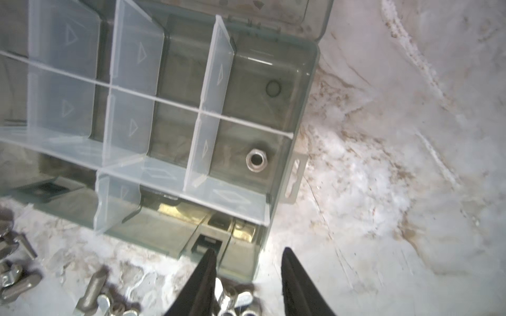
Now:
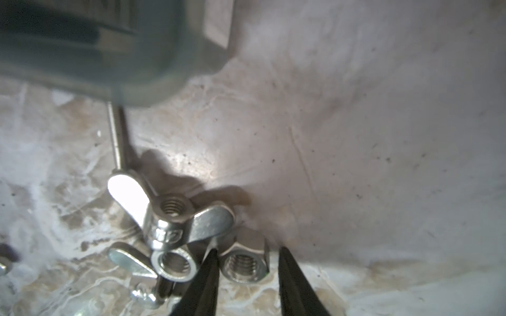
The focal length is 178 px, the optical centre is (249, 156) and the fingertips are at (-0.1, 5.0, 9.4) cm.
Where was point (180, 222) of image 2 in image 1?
[233, 298]
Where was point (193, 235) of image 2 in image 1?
[236, 304]
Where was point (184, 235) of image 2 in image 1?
[233, 304]
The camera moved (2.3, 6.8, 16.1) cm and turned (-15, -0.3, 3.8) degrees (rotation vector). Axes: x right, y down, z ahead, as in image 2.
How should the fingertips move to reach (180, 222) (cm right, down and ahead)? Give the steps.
In image 1: (233, 298)
Lens distortion: small
Corrected for the turn = (233, 298) rotated by (15, 0.3, -3.8) degrees = (243, 234)
Disparity in x = 243 - 180 = 63 px
Pixels from centre = 243 - 249 = -6 px
Depth = (focal length * move right - pixels from centre * move ahead) / disparity = (178 * 2.3 - (-6) * 16.1) / 63 = (409.4 - (-96.6)) / 63 = 506 / 63 = 8.0 cm
Right of the camera: about -3.1 cm
Down from the camera: about 2.8 cm
Offset = (right, down, depth) - fingertips = (-3.1, 2.8, 8.0) - (-0.1, 5.0, 9.4) = (-3.0, -2.2, -1.4) cm
Between the fingers? no
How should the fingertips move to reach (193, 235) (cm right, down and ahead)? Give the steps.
In image 1: (236, 304)
Lens distortion: small
Corrected for the turn = (236, 304) rotated by (15, 0.3, -3.8) degrees = (246, 238)
Disparity in x = 246 - 193 = 53 px
Pixels from centre = 246 - 249 = -3 px
Depth = (focal length * move right - pixels from centre * move ahead) / disparity = (178 * 2.3 - (-3) * 16.1) / 53 = (409.4 - (-48.3)) / 53 = 457.7 / 53 = 8.6 cm
Right of the camera: about -2.7 cm
Down from the camera: about 3.6 cm
Offset = (right, down, depth) - fingertips = (-2.7, 3.6, 8.6) - (-0.1, 5.0, 9.4) = (-2.6, -1.4, -0.8) cm
Between the fingers? maybe
